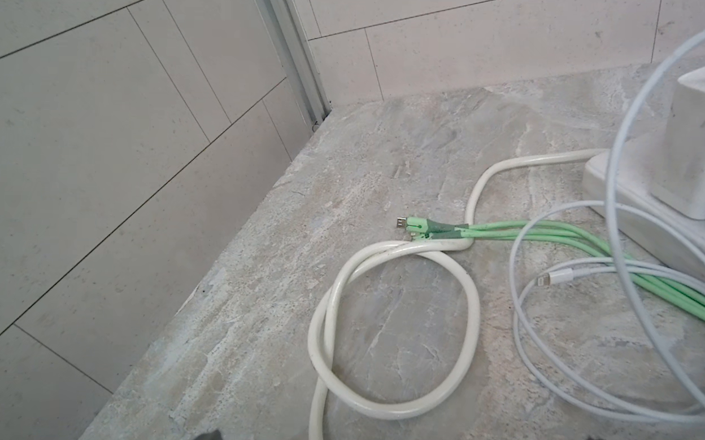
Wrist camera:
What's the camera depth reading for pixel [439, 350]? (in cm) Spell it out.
twenty centimetres
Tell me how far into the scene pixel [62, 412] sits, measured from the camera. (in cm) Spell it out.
thirty centimetres
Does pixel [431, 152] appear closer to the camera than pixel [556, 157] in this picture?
no
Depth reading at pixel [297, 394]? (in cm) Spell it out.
twenty-one centimetres
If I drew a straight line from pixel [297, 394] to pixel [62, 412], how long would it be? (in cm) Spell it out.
twenty centimetres
